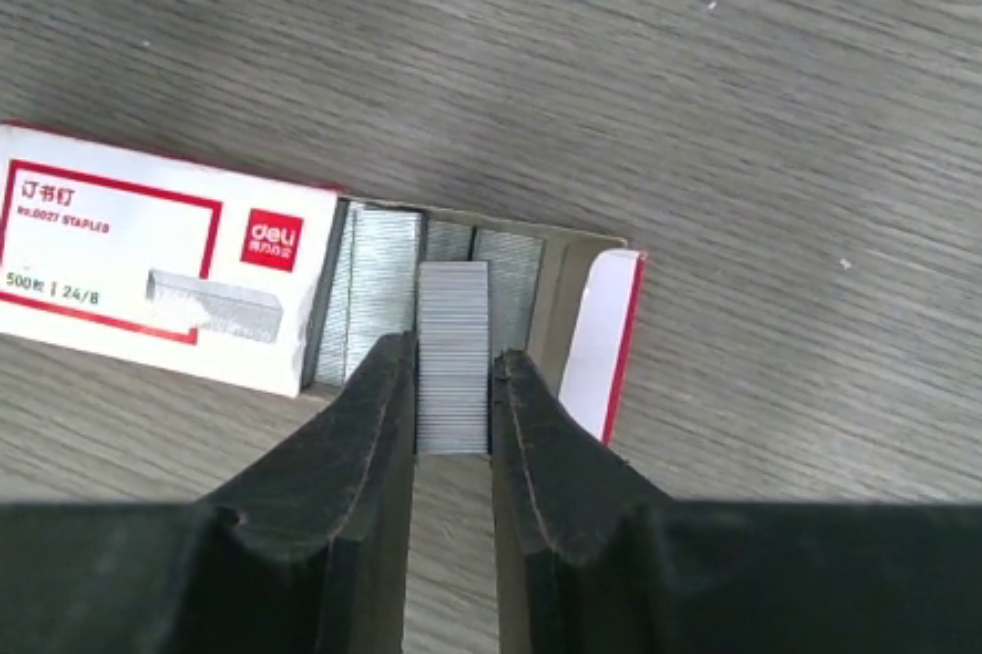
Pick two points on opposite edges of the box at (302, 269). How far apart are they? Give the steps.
Actual size ≈ 3.8 cm
Edge pixels: (279, 392), (318, 187)
Size in the image = √((318 - 279)² + (392 - 187)²) = 209 px
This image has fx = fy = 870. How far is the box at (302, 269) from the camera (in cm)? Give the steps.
Distance = focal length · actual size / size in the image = 870 · 3.8 / 209 = 15.8 cm
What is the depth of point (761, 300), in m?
0.160
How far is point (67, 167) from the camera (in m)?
0.160
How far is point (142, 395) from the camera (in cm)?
17.2
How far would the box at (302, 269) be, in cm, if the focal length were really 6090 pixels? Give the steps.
Distance = focal length · actual size / size in the image = 6090 · 3.8 / 209 = 110.7 cm
